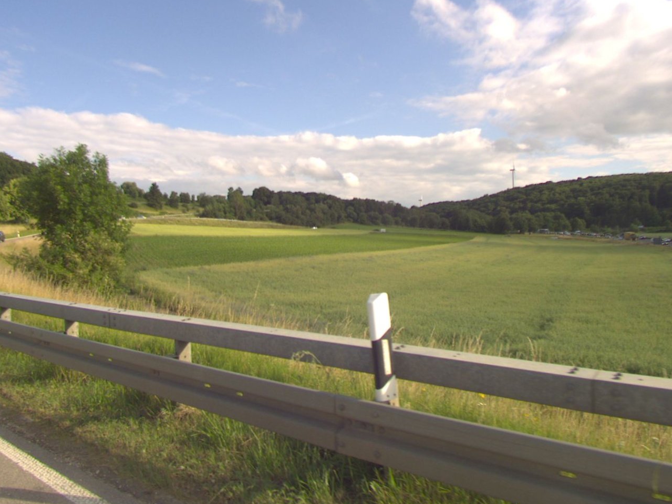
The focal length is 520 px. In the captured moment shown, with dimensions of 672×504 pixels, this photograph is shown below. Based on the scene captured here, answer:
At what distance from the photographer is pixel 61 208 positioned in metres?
23.3

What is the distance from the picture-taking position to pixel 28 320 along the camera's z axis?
34.0ft

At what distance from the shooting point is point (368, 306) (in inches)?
1760

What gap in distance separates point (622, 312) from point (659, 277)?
125 feet

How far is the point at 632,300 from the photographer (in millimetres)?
51274

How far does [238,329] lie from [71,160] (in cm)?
1380

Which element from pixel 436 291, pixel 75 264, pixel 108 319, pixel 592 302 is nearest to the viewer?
pixel 108 319

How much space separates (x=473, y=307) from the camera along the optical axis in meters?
46.3

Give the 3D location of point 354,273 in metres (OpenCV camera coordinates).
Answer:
(2.50, 2.88, 73.43)

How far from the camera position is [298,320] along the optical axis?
3506 cm

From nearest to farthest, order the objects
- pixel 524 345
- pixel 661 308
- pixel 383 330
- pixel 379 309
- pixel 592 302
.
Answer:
pixel 524 345 < pixel 383 330 < pixel 379 309 < pixel 661 308 < pixel 592 302

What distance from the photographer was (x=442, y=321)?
37.2 metres

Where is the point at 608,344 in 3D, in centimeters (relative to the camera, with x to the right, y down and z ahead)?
(1499, 494, 3014)

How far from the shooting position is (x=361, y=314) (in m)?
39.4

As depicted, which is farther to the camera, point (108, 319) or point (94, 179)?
point (94, 179)

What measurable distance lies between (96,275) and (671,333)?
112 ft

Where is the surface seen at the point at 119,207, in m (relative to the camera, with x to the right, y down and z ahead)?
(-11.03, -2.18, 25.99)

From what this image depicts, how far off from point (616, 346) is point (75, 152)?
30.3 meters

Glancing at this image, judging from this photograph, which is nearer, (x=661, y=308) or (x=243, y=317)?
(x=243, y=317)

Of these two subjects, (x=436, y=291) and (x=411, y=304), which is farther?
(x=436, y=291)

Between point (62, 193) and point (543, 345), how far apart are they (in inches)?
997

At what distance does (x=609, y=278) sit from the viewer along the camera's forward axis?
3010 inches

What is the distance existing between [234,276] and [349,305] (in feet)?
62.6
